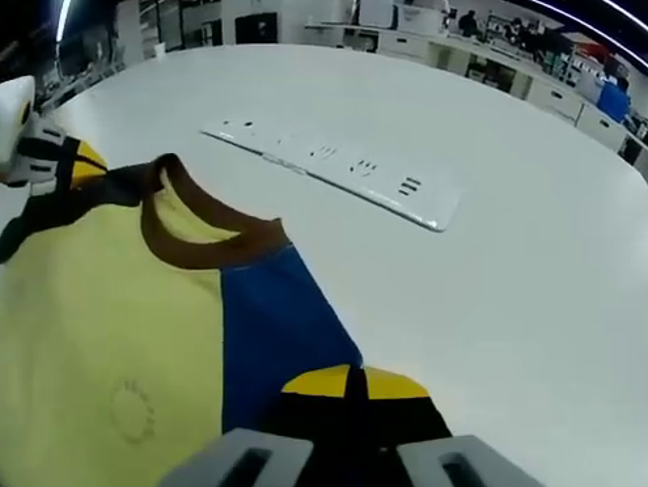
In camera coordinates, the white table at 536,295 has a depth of 14.8 cm.
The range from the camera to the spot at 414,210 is 20.2 cm.
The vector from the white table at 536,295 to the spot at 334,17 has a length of 233.2 cm.
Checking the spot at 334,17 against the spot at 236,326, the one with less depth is the spot at 236,326.
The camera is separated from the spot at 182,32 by 417.9 cm.
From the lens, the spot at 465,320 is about 14.0 cm away.
